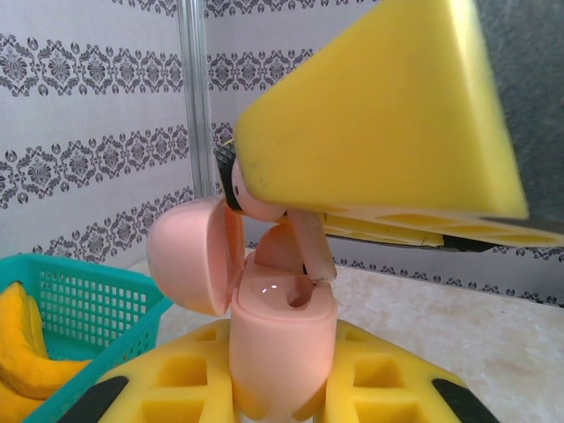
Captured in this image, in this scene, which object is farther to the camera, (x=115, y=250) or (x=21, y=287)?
(x=115, y=250)

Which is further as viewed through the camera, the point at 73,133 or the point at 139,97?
the point at 139,97

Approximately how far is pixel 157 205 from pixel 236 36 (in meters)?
0.361

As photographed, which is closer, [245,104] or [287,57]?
[287,57]

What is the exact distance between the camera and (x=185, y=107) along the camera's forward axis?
2.358ft

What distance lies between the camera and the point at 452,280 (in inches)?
25.12

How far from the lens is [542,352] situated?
1.375 feet

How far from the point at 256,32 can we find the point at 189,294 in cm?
67.6

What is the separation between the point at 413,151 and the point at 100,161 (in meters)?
0.596

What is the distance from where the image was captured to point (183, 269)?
0.062m

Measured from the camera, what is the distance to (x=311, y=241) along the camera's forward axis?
2.77 inches

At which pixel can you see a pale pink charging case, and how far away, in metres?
[282,338], 0.058 metres

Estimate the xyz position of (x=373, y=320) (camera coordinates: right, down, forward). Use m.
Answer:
(0.136, 0.148, 0.483)

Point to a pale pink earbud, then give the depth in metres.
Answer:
[304,242], 0.071 metres

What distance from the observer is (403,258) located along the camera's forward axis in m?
0.664

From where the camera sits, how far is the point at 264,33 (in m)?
0.635

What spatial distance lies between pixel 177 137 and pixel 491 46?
718 mm

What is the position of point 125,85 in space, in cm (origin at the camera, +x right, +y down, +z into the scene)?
(-25.2, -21.5, 57.6)

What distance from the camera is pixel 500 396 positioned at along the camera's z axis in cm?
36.1
